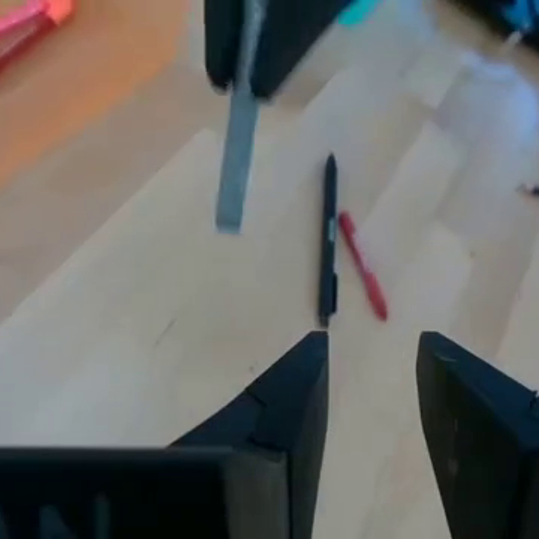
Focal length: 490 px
Q1. Would the red pen near [363, 270] need a longer hook than the grey stick near [235, 150] to pull it in to the camera?
A1. Yes.

Q2. Switching sharp focus from the black pen near [327, 238] to the grey stick near [235, 150], should the focus distance move farther or nearer?
A2. Nearer.

Q3. Suppose each object is pasted where the other one was. Is the grey stick near [235, 150] now to the right or left of the black pen near [327, 238]?
A3. Right.

Q4. Which of the grey stick near [235, 150] or the black pen near [327, 238] would a wiper moving downward from the image's top border reach sooner?
A4. The grey stick.

Q5. On which side should I place a label so it sits over the red pen near [363, 270], left or right?
A5. Right.

